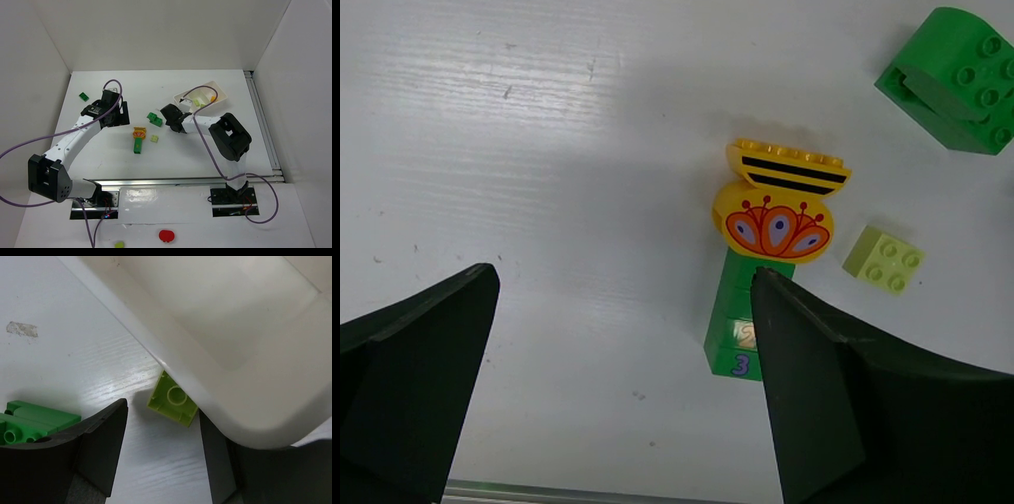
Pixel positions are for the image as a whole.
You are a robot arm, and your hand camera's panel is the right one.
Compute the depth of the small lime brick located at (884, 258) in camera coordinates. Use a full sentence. Relative to the camera, the small lime brick located at (884, 258) sits at a depth of 10.9 in.
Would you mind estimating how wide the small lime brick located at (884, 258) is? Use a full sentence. The physical width of the small lime brick located at (884, 258) comes out to 1.4 in.
